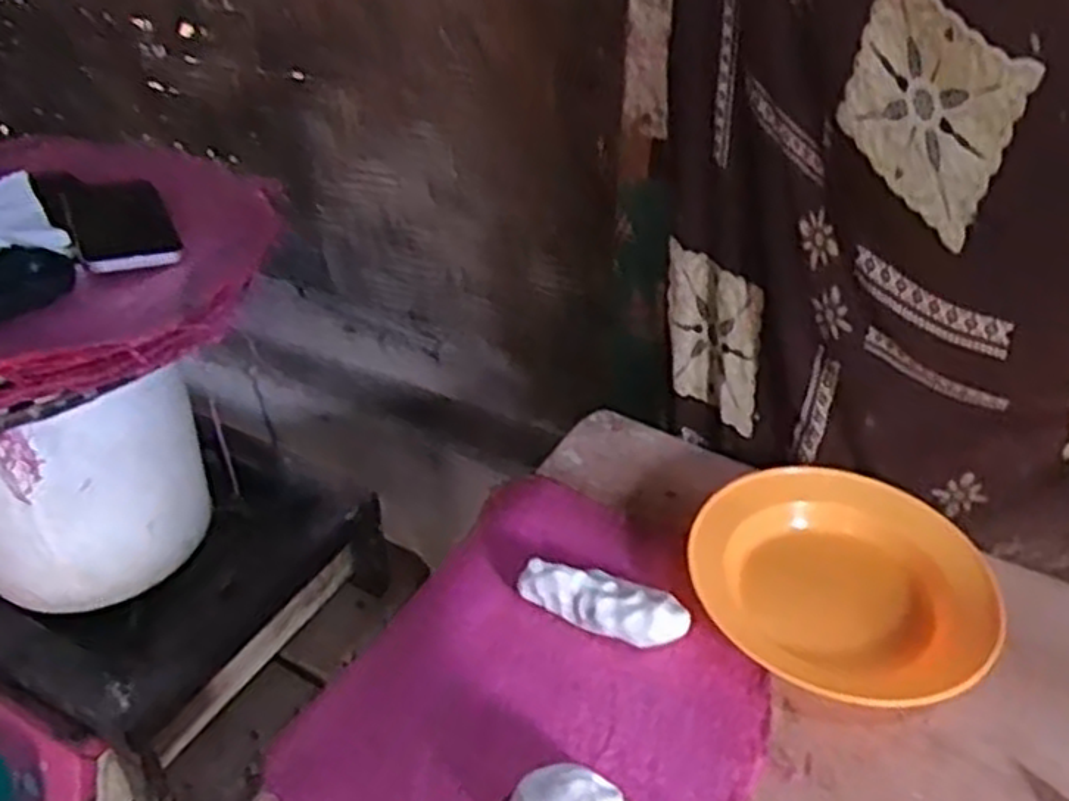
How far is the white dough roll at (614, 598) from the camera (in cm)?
68.7
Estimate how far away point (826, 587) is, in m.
0.690
